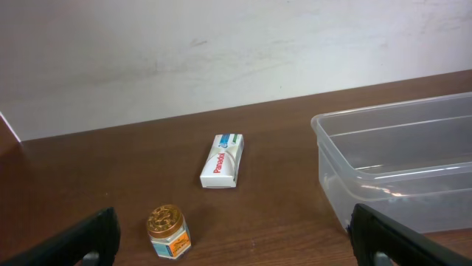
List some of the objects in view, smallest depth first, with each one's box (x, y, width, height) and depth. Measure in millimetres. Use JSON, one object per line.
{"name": "small jar with gold lid", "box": [147, 205, 44, 54], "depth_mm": 249}
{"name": "clear plastic bin", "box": [311, 93, 161, 140], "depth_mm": 354}

